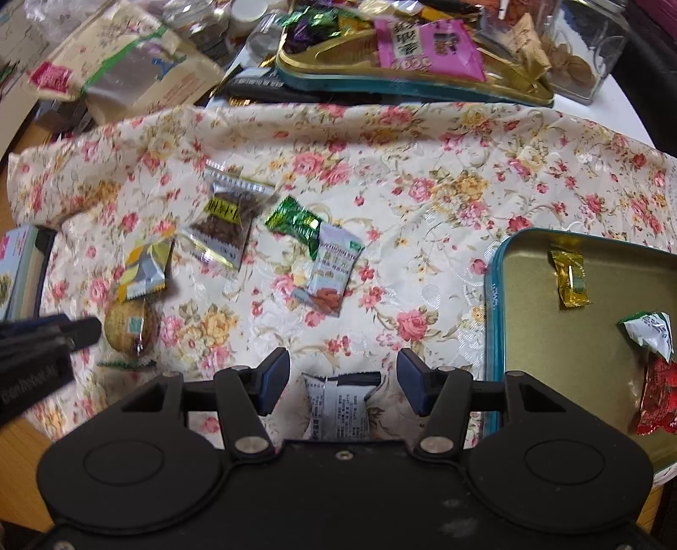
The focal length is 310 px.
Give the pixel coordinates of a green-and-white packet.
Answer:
[649, 332]

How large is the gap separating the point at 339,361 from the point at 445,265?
0.346 ft

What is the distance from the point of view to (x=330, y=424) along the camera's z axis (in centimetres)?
17.9

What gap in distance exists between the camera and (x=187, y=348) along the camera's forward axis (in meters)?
0.220

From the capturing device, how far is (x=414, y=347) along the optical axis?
210 mm

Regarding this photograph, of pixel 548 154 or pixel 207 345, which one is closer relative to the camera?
pixel 207 345

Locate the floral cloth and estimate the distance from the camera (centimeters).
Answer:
(423, 169), 26.0 centimeters

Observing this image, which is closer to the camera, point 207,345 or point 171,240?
point 207,345

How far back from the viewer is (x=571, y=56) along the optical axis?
245mm

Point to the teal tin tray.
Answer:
(494, 296)

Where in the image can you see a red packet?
(660, 402)

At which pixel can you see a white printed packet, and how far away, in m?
(338, 408), 0.182 m

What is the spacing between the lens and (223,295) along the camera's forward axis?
23.3 cm

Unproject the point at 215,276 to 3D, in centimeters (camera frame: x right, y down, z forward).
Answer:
(-10.5, -0.1, 23.8)

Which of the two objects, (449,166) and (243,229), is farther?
(449,166)

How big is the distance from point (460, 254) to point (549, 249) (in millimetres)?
83

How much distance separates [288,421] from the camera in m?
0.200

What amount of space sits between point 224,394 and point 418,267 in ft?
0.597

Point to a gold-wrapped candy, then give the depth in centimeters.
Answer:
(571, 277), 20.5 centimeters

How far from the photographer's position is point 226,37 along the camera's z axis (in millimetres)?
297

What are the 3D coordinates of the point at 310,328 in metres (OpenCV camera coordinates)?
(-0.025, 0.036, 0.221)

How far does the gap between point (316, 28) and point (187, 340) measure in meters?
0.304

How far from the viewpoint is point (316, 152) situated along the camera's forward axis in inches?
10.72
